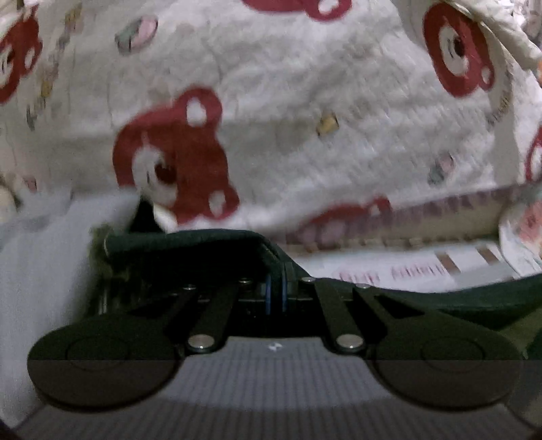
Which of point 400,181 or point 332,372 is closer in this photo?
point 332,372

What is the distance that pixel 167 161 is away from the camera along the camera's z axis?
37.5 cm

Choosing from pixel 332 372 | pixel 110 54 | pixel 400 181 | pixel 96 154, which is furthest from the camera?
pixel 400 181

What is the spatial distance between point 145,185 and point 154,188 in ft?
0.058

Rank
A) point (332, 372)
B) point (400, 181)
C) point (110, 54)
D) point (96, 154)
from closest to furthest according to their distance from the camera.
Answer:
point (332, 372)
point (110, 54)
point (96, 154)
point (400, 181)

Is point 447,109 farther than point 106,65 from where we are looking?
Yes

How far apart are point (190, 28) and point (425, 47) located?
37.7cm

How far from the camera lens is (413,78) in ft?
1.095

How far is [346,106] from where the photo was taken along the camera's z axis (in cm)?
35.5

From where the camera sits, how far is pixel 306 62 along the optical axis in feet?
1.039

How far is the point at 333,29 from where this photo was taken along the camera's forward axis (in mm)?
297

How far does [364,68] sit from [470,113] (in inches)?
10.00

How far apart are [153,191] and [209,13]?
0.986 feet

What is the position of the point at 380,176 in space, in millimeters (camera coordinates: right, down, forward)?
(189, -62, 421)

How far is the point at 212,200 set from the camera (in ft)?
1.390

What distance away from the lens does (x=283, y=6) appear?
0.925 feet

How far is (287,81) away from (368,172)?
0.205 m

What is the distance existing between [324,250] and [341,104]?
0.917ft

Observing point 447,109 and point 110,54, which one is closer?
point 110,54

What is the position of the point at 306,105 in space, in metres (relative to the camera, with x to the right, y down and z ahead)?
(0.048, -0.155, 0.350)

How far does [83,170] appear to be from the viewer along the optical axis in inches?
14.09

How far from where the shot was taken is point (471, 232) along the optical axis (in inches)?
20.64

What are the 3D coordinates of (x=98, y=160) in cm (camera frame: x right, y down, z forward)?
(-29.7, -8.6, 35.4)
